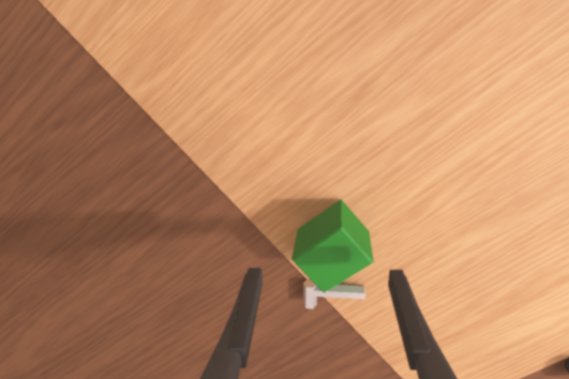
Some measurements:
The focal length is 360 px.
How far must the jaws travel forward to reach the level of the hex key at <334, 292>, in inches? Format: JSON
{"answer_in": 1.5}
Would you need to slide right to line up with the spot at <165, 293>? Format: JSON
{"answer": false}
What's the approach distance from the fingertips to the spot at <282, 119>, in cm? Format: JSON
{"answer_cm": 5.0}
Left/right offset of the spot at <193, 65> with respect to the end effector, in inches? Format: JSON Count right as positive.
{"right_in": -2.4}
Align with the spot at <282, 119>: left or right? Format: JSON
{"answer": "left"}
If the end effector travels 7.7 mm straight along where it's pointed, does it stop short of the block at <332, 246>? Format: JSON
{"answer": true}
